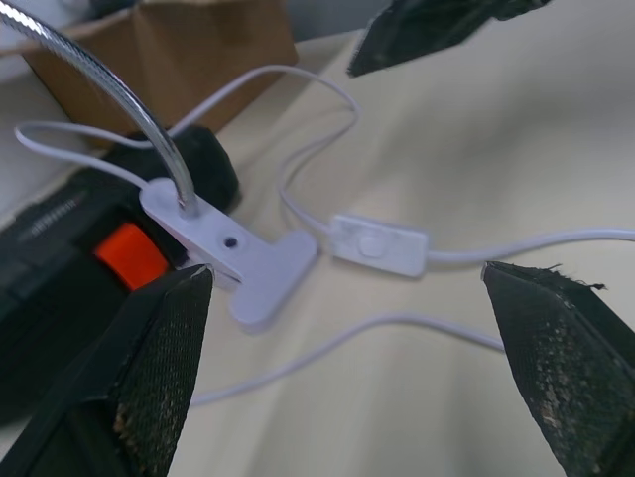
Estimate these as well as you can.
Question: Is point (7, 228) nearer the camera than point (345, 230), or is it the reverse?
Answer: Of point (7, 228) and point (345, 230), nearest the camera position is point (345, 230).

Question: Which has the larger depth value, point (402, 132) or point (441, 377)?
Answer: Between point (402, 132) and point (441, 377), the greater distance from the camera belongs to point (402, 132).

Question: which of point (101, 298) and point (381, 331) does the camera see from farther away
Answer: In terms of distance to the camera, between point (101, 298) and point (381, 331) the larger belongs to point (101, 298).

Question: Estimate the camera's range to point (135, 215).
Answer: The camera sees point (135, 215) at a depth of 24.0 centimeters.

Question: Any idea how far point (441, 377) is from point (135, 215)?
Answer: The Euclidean distance from point (441, 377) to point (135, 215) measures 19.5 centimeters.

